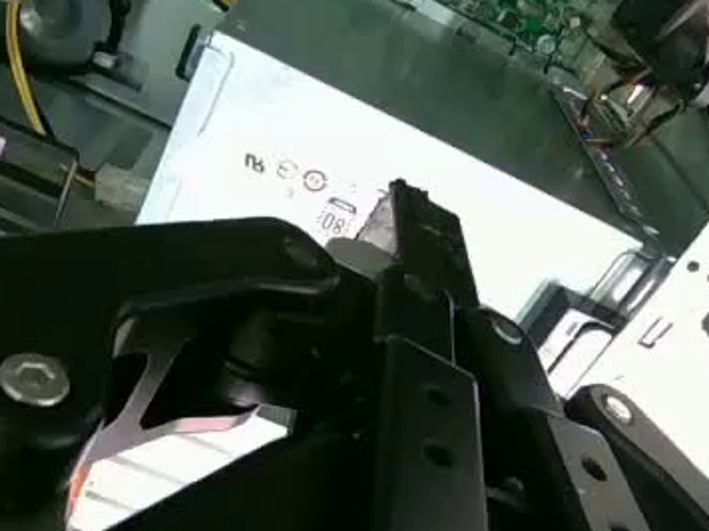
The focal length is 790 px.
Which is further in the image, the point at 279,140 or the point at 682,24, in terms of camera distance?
the point at 682,24

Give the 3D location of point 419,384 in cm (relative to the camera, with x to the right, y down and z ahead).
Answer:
(0.8, 1.4, 9.5)

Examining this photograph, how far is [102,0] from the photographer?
13.63 inches

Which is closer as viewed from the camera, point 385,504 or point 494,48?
point 385,504

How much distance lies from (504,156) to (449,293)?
10.9 cm

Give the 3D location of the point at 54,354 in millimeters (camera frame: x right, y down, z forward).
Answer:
(-30, 9, 79)

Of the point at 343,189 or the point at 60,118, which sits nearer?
the point at 343,189

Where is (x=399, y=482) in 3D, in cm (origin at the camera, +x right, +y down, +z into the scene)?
(0.4, 2.1, 7.7)

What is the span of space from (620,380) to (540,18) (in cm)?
16.9

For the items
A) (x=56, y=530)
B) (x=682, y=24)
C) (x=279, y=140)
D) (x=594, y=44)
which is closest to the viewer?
(x=56, y=530)

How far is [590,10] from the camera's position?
330 mm

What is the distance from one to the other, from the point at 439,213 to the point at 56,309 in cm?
9.2

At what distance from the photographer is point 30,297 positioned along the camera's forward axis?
3.35 inches

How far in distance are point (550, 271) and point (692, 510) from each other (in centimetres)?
13.5

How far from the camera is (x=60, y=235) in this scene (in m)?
0.097

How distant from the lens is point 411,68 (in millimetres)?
262

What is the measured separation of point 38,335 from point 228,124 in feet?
0.459

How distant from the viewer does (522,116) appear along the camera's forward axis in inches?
10.95

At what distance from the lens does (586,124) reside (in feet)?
0.977

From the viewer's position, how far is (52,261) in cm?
9.2

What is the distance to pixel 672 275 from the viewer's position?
0.710 feet

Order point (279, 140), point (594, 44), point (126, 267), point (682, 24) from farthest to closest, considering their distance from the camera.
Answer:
point (594, 44) → point (682, 24) → point (279, 140) → point (126, 267)
